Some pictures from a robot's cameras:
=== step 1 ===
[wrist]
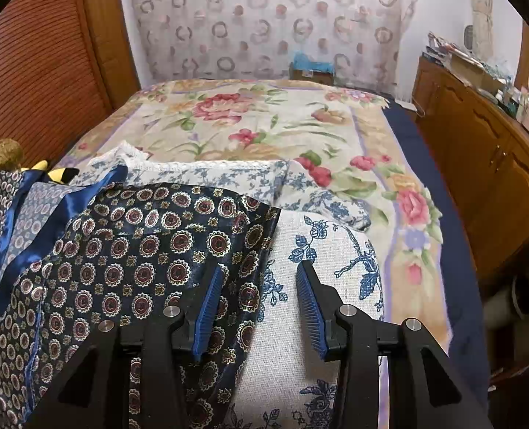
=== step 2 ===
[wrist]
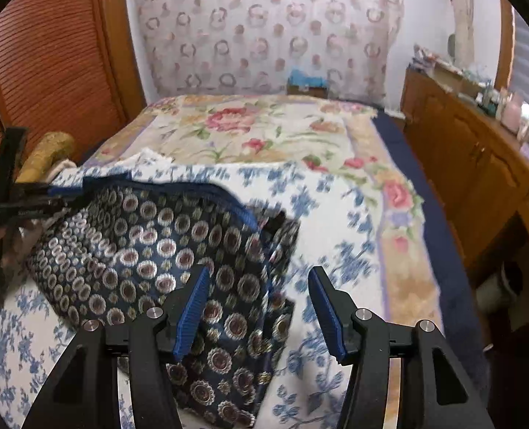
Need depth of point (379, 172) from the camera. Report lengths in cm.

70.3 centimeters

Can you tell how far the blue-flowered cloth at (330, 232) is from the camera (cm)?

21.7 centimeters

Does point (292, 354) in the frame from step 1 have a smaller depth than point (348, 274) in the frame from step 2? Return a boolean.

True

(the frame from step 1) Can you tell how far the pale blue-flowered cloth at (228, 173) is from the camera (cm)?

55.9 centimeters

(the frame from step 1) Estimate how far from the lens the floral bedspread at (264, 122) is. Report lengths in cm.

76.3 centimeters

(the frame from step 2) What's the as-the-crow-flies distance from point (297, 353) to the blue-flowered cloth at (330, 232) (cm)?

12.0 centimeters

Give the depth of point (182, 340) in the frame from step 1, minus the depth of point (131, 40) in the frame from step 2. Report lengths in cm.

-126.1 centimeters

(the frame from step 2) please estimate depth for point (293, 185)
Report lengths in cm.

26.5 centimeters

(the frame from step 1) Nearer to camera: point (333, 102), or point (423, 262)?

Point (423, 262)

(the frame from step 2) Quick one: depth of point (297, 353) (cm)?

14.3 centimeters

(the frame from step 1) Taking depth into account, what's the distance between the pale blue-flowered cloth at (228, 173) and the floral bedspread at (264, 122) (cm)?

31.9 centimeters

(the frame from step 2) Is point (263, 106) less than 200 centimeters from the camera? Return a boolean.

True

